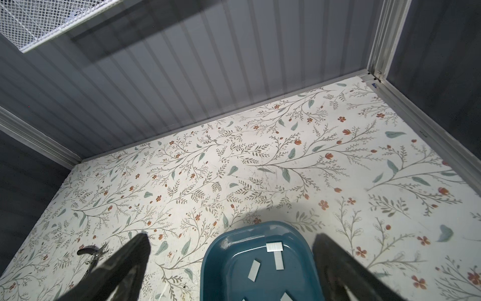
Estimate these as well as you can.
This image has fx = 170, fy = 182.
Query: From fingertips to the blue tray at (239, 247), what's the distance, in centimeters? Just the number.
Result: 23.9
